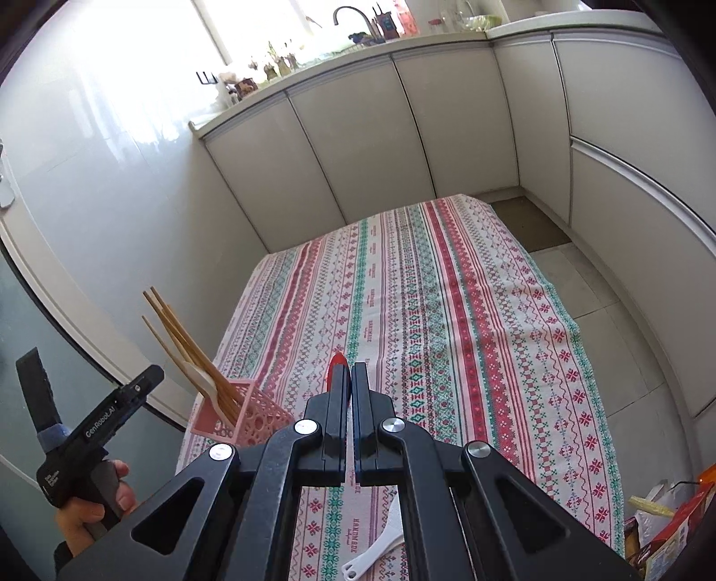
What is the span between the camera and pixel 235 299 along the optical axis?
954 mm

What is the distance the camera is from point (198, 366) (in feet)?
0.884

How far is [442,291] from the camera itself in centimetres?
41.2

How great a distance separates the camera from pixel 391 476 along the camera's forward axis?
0.220ft

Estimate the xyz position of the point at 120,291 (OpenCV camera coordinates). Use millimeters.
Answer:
(-558, -26, 495)

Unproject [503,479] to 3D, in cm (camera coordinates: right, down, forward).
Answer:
(4.1, 4.8, 5.3)

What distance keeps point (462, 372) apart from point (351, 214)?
0.952 m

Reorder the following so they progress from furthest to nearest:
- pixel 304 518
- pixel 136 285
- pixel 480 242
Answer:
pixel 136 285, pixel 480 242, pixel 304 518

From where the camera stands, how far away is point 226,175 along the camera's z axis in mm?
997

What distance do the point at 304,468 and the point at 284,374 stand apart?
354 mm

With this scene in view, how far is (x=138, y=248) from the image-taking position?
0.565 meters

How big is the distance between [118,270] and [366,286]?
0.602 metres

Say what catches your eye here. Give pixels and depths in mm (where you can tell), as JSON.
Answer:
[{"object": "basket", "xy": [244, 414], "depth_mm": 250}, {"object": "white plastic utensil", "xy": [374, 554]}, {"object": "red spoon", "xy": [338, 359]}, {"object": "striped tablecloth", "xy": [448, 313], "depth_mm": 379}]

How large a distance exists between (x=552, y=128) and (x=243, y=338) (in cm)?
104.2

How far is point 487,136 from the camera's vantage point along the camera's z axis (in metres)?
0.841

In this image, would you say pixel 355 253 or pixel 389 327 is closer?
pixel 389 327

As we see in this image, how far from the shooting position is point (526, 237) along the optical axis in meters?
0.857

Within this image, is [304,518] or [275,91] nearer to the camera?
[304,518]
